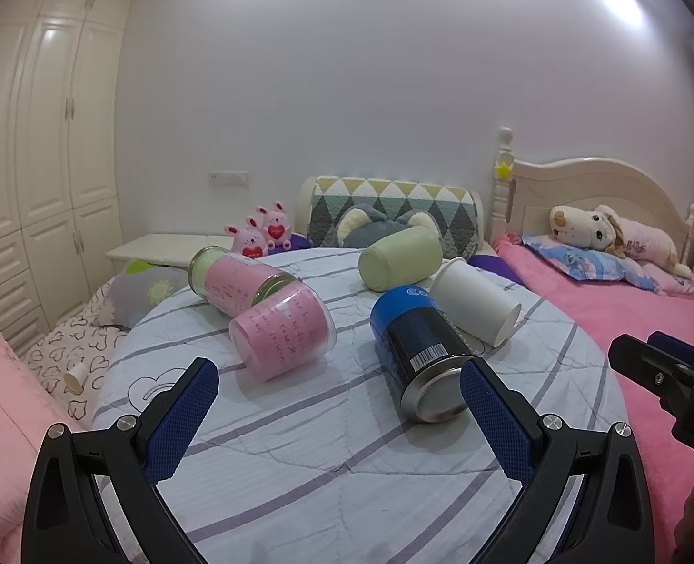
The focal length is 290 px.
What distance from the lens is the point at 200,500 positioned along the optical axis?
11.8 centimetres

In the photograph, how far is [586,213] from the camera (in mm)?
935

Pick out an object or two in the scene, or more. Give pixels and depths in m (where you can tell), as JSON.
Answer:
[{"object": "white paper cup", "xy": [474, 306], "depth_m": 0.271}, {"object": "pale green cup", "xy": [401, 257], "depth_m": 0.374}, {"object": "small paper cup", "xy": [74, 378]}, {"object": "striped quilted cover", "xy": [325, 461], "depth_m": 0.159}, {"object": "pink-lined clear cup", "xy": [284, 335]}, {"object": "pink-lined glass jar", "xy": [237, 278]}]

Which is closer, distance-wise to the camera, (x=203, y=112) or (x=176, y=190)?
(x=203, y=112)

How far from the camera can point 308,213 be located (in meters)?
1.147

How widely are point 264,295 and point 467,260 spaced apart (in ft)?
3.183

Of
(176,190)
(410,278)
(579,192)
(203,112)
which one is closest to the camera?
(410,278)

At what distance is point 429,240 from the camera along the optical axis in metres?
0.398

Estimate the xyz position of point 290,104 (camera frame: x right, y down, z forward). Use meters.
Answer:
(-0.255, -0.816, 1.156)

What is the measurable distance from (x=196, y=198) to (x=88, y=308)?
843mm

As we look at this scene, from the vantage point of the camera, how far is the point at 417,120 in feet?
3.635

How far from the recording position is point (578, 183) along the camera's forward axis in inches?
40.92

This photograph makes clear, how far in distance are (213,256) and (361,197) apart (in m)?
0.888

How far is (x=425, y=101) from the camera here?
106.4cm

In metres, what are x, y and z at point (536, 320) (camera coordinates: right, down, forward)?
(0.246, 0.051, 0.321)

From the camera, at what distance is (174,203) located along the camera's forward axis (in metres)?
1.453

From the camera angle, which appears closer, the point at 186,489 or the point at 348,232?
the point at 186,489

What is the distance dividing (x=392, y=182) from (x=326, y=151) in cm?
33.5
